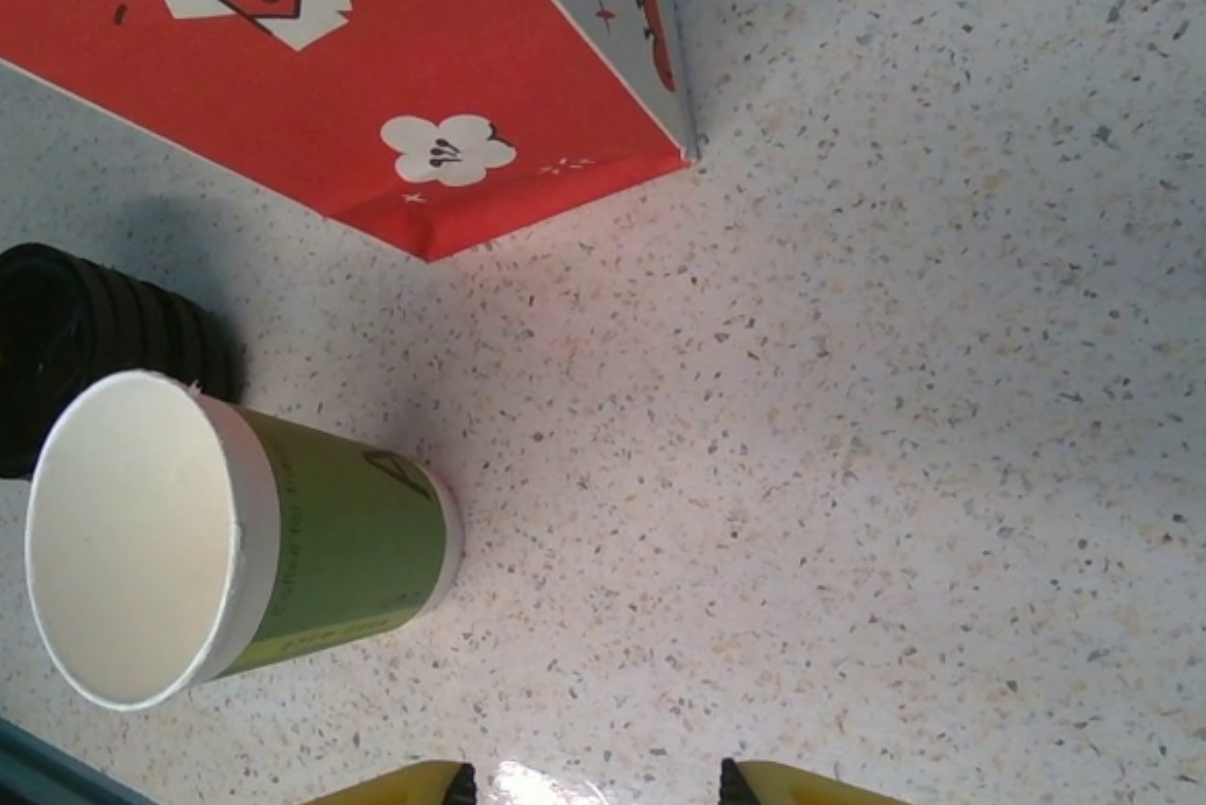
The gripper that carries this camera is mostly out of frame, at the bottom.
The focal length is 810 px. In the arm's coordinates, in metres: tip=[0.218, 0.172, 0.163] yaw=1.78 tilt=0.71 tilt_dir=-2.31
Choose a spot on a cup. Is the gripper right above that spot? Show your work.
Cup: at (344, 543)
Where the gripper would land: (841, 666)
Error right in the image ≈ -0.122 m
Error up in the image ≈ 0.036 m
Image right, in the arm's axes = (cos(yaw), sin(yaw)) = (cos(1.78), sin(1.78)) = (-0.208, 0.978)
Image up, in the arm's axes = (-sin(yaw), cos(yaw)) = (-0.978, -0.208)
Move = error right × image right + error up × image up = -0.122 × (-0.208, 0.978) + 0.036 × (-0.978, -0.208) = (-0.010, -0.127) m
Target = tip + move = (0.218, 0.172) + (-0.010, -0.127) = (0.208, 0.045) m
Length of the move = √((-0.010)² + (-0.127)²) = 0.127 m
Lined up (within 0.02 m)? 0.127 ≥ 0.02, so no
